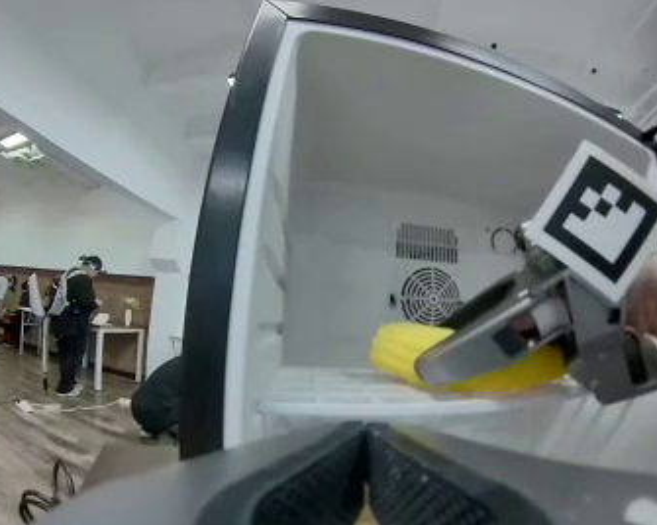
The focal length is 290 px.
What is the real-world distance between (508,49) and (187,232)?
4199 mm

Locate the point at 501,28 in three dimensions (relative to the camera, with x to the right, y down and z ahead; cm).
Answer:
(142.9, -205.5, 192.1)

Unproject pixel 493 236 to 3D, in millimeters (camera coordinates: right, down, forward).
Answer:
(240, -41, 394)

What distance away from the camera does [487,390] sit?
19.1 cm

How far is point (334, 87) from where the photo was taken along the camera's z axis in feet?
0.71

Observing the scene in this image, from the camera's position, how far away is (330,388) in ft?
0.69

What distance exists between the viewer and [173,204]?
3.59m

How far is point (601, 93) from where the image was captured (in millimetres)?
2127

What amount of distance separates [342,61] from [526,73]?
0.501ft

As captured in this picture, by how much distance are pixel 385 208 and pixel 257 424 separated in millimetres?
302

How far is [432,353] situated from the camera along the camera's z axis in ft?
0.62

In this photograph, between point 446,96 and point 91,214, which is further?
point 91,214

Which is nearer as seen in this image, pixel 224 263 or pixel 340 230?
pixel 224 263

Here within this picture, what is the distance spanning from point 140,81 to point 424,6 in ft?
9.38

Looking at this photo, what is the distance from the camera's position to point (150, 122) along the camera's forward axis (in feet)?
9.69

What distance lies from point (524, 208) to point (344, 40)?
1.080 feet

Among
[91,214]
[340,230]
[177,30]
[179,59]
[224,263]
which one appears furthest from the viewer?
[91,214]

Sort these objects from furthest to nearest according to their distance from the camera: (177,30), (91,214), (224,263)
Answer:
(91,214), (177,30), (224,263)

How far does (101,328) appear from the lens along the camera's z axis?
3.27 meters

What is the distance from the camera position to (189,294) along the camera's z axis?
0.13 metres

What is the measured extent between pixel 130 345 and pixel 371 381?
4.63 m

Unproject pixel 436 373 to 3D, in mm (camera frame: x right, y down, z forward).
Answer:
(75, 78, 190)

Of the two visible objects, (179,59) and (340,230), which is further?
(179,59)
